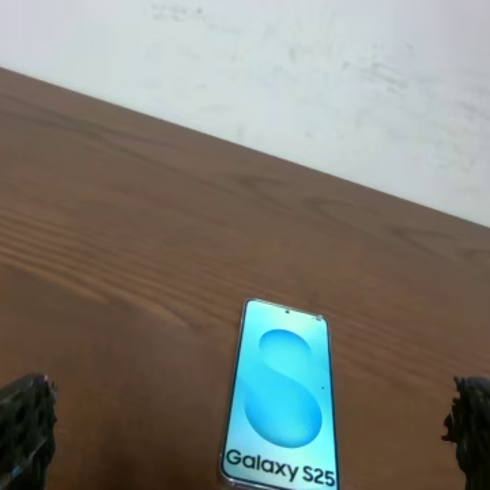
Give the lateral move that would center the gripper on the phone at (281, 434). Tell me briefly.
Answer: 0.7 inches right to line up with the phone.
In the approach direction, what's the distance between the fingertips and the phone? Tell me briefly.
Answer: 4.5 inches forward.
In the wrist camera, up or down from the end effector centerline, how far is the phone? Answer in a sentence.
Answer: Moving 5.7 inches down aligns it.
